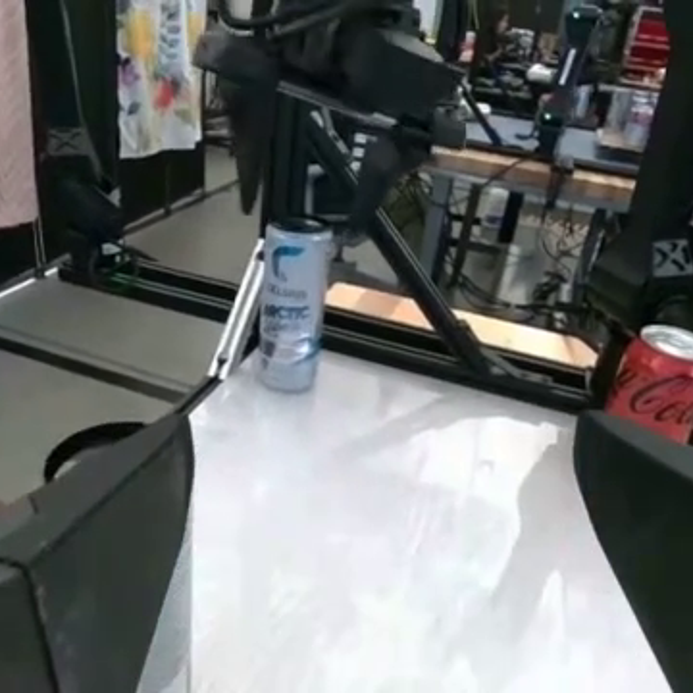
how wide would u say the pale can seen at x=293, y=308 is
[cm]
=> Approximately 5.8 centimeters
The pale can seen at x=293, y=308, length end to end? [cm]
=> Approximately 15.6 centimeters
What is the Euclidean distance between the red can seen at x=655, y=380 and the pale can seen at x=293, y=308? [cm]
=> Approximately 29.4 centimeters
